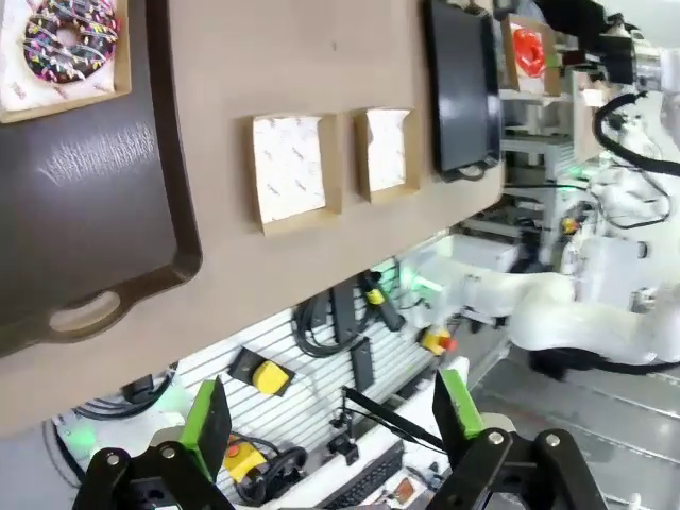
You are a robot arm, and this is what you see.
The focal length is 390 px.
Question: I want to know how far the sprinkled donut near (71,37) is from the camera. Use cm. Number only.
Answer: 24

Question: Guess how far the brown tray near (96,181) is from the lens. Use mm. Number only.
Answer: 323

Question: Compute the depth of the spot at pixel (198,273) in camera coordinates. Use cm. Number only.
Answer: 43

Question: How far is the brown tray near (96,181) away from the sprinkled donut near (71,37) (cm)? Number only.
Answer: 15

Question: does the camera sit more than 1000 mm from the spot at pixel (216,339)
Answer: No

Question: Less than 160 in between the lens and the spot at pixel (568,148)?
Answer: Yes

